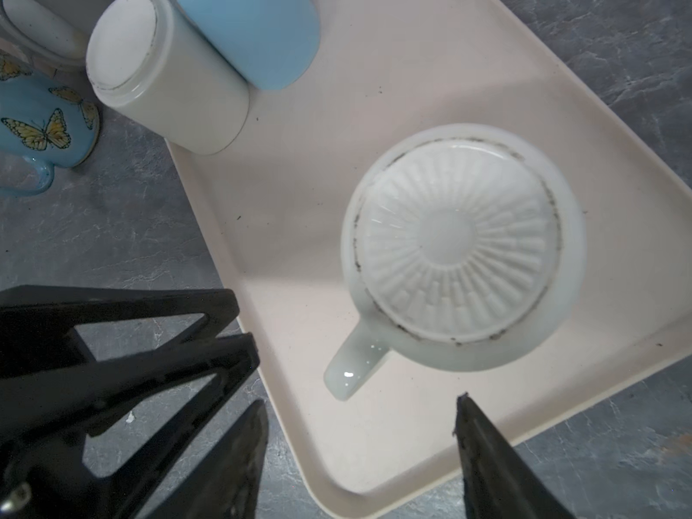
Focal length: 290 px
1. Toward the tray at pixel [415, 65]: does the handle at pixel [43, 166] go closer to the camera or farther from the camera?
Closer.
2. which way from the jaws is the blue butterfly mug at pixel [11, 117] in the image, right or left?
Left.
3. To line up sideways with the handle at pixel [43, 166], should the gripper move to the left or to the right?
Left.
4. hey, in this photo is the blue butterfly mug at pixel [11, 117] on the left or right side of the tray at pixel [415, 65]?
Left.
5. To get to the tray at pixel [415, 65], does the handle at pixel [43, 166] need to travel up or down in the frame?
Up.
